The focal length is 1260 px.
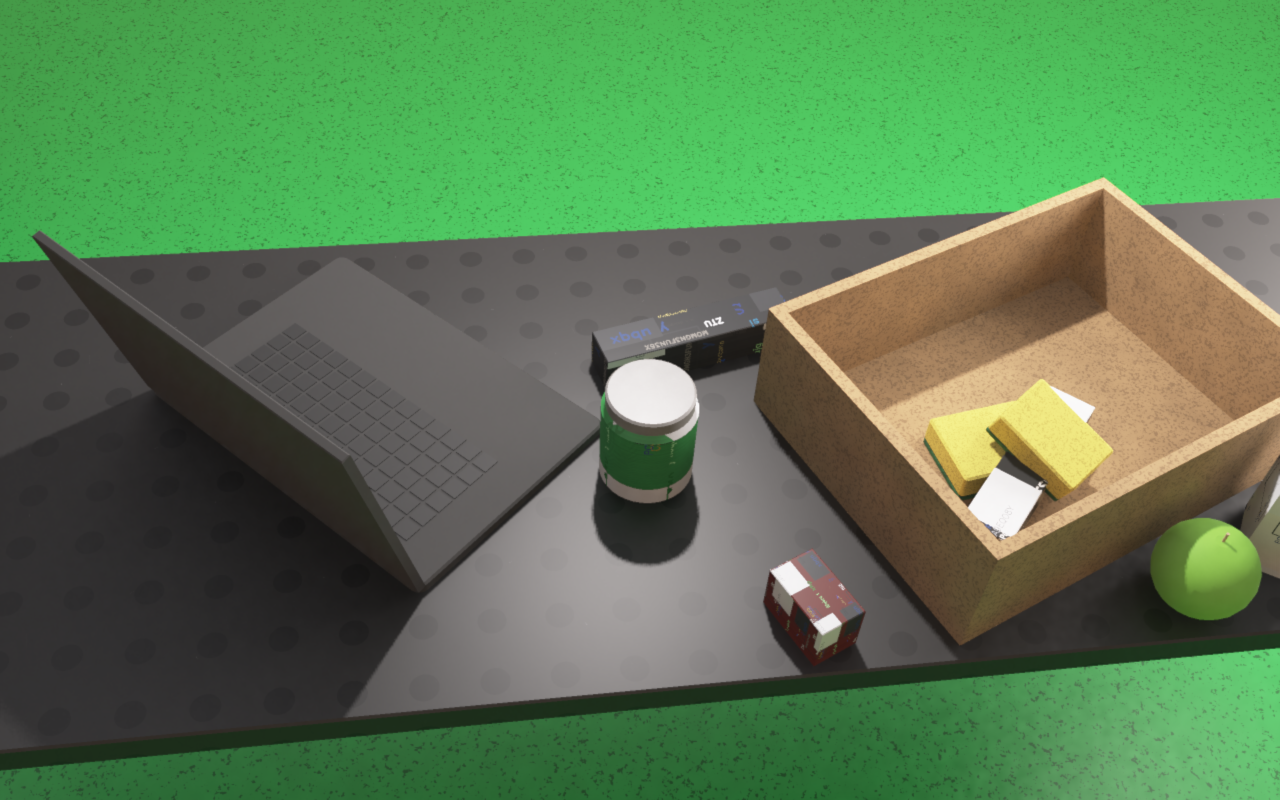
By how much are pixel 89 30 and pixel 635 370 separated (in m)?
2.072

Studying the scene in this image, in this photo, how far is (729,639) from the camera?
39.61 inches

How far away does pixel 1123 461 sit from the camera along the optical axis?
114.6 cm

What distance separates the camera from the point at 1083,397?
1.198m

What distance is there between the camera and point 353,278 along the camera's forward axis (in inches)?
49.23

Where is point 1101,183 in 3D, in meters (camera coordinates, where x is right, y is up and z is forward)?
(0.452, 0.212, 1.231)

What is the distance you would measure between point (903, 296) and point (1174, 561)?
0.333 metres

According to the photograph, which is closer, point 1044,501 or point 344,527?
point 344,527

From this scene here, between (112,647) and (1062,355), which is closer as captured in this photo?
(112,647)

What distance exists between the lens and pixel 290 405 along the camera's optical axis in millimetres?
1135

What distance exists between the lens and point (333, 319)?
121.1 centimetres

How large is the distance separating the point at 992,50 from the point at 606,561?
204.8 centimetres

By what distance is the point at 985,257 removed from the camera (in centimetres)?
119.9

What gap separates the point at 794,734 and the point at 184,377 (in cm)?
95.2

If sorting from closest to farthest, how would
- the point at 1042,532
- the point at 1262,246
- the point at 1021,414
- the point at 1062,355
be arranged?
1. the point at 1042,532
2. the point at 1021,414
3. the point at 1062,355
4. the point at 1262,246

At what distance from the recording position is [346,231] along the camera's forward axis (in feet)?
7.314

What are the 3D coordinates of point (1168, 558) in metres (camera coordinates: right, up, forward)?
(0.425, -0.127, 1.010)
